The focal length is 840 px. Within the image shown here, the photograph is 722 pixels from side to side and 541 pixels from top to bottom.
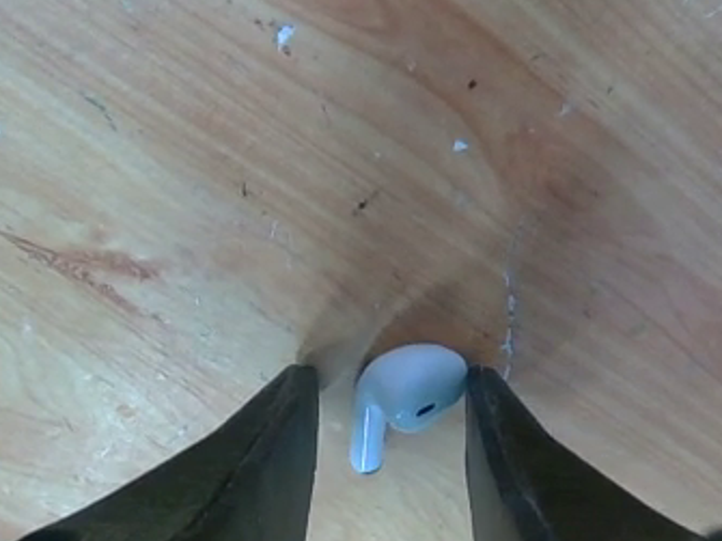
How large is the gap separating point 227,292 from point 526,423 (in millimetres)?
56

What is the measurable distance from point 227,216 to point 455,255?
0.037 m

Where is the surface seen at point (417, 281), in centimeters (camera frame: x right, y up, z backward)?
(0.9, -0.2, -13.8)

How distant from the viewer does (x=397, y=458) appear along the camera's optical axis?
0.163 metres

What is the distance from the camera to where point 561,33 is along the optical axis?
0.368 feet

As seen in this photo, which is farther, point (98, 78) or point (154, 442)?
point (154, 442)

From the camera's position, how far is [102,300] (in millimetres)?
145

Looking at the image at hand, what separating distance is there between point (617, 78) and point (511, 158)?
0.062 ft

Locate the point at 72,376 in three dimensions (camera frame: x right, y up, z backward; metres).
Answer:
(-0.052, -0.019, -0.156)

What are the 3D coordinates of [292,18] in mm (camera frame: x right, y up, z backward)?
(-9, 34, -114)

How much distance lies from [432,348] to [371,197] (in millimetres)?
31

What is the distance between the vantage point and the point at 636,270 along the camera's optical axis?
13.4 cm

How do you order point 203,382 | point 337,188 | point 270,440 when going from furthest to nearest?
point 203,382 → point 337,188 → point 270,440

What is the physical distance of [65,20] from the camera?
117 millimetres

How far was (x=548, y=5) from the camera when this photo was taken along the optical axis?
0.361 feet

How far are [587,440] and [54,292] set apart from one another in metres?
0.099

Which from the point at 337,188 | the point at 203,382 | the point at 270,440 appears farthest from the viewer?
the point at 203,382

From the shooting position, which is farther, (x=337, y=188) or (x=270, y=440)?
(x=337, y=188)

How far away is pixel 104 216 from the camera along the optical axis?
13.5cm

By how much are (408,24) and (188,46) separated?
0.030 meters

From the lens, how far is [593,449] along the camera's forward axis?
0.158 metres

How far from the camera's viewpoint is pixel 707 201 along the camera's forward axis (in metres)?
0.125
